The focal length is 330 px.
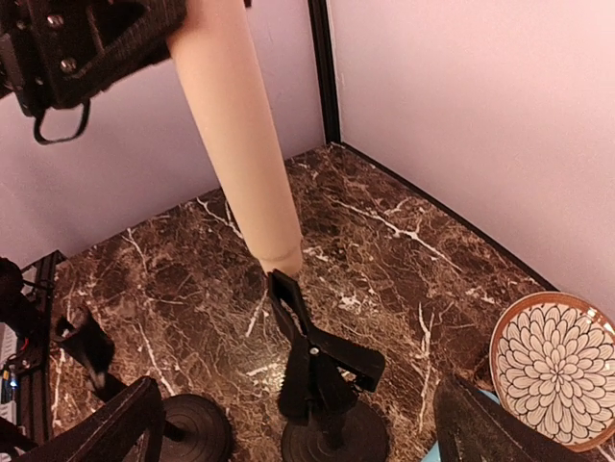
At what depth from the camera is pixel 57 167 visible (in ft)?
1.713

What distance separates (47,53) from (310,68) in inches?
27.07

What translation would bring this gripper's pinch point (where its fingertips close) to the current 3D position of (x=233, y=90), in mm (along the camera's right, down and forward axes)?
(-25, -105, 21)

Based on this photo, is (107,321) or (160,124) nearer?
(107,321)

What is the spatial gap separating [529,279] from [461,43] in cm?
35.4

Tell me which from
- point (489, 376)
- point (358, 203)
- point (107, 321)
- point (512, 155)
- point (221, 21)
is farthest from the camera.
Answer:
point (358, 203)

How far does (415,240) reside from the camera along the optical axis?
492 millimetres

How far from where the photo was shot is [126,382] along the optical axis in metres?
0.367

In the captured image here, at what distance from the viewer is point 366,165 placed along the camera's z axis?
671 millimetres

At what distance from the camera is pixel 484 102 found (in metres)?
0.395

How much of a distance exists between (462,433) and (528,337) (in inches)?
13.74

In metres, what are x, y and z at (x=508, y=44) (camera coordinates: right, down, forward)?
(0.269, -0.239, 0.315)

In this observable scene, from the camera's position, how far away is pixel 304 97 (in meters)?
0.729

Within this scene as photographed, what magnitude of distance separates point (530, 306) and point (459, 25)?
0.392 m

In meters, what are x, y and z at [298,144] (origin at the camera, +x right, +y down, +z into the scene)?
(-0.001, -0.213, 0.792)

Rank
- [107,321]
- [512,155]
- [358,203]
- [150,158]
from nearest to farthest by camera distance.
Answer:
[512,155], [107,321], [358,203], [150,158]

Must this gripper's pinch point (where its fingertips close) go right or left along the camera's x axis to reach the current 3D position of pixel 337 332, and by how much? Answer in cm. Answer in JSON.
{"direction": "right", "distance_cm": 4.8}

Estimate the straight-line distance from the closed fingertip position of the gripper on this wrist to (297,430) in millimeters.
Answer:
260

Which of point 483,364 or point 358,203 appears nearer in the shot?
point 483,364

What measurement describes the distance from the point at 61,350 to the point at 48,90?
48.0 cm

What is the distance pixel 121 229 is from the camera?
2.183 ft

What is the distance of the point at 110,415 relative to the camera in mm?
66

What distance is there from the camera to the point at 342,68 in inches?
26.02

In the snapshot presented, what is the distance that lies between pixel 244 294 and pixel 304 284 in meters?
0.086

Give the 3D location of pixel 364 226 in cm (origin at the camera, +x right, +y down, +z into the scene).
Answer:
(10.8, -0.8, 53.2)

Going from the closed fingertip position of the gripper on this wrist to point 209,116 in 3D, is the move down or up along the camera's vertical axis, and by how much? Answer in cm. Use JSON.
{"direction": "up", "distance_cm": 9.7}
